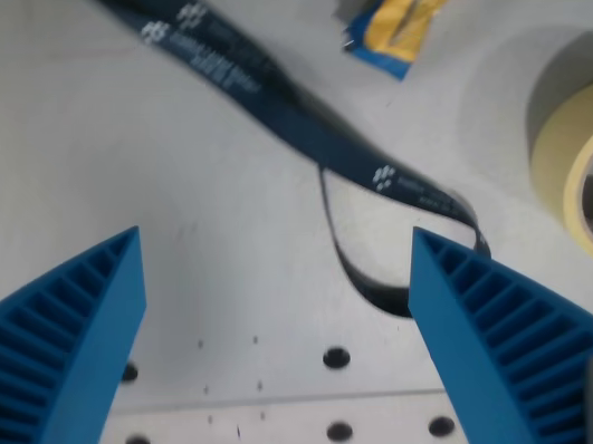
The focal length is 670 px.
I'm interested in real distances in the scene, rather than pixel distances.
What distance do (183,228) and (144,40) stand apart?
0.110 meters

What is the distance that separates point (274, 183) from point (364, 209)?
0.056 meters

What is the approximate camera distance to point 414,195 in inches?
15.17

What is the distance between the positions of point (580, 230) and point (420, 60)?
123 millimetres

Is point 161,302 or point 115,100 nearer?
point 115,100

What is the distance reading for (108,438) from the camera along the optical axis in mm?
464

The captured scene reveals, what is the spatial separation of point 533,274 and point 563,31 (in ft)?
0.478

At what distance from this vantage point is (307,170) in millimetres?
391

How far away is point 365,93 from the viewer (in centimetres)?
37.6

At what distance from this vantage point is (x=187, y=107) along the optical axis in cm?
37.5

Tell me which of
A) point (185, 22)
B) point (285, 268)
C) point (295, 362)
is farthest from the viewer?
point (295, 362)

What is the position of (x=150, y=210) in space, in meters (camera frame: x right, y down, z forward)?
(-0.087, -0.007, 0.398)

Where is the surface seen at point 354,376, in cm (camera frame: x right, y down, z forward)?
(3.9, 10.4, 45.1)

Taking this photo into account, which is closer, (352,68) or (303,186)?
(352,68)

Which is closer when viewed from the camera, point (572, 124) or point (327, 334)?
point (572, 124)

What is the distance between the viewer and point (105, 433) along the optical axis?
462mm

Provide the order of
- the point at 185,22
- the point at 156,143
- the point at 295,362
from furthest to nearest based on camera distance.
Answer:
the point at 295,362 → the point at 156,143 → the point at 185,22

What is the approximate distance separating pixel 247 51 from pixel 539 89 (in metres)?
0.162

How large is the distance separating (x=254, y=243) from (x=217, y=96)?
92mm

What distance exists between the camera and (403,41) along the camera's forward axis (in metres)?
0.338

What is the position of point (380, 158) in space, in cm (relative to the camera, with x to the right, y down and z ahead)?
(4.8, -3.6, 38.6)

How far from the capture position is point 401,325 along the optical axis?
0.436m

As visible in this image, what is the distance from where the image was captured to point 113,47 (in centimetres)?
36.1
